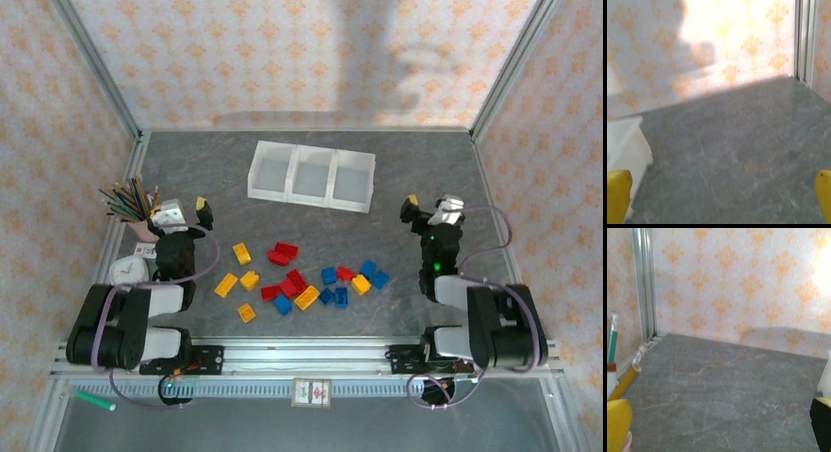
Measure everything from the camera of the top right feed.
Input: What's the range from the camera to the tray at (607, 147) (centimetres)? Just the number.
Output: 32.8
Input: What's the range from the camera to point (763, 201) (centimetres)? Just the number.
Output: 22.9
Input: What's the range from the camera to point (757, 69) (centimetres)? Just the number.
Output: 52.0
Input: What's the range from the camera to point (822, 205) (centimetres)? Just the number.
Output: 8.7
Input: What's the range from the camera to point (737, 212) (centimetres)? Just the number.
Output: 22.3
